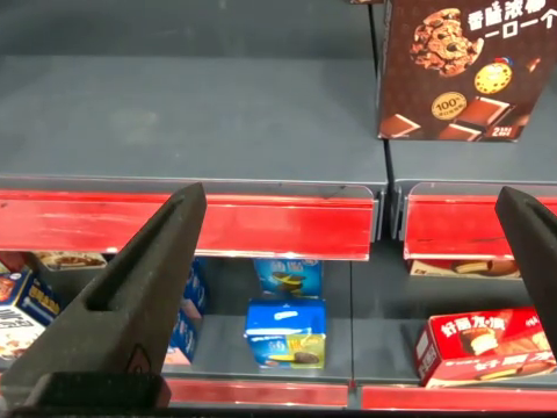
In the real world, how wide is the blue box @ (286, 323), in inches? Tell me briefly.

Width-wise, the blue box @ (286, 323) comes in at 3.7 in.

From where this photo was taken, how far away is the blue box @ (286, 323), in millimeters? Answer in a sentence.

Along the camera's viewing axis, the blue box @ (286, 323) is 451 mm out.

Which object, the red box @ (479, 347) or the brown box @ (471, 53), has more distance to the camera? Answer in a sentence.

Checking the red box @ (479, 347) against the brown box @ (471, 53), the farther from the camera turns out to be the red box.

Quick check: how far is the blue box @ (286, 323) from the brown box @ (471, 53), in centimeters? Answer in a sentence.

The distance from the blue box @ (286, 323) to the brown box @ (471, 53) is 35.3 cm.

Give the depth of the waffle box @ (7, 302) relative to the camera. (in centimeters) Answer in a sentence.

The z-distance from the camera to the waffle box @ (7, 302) is 42.4 cm.

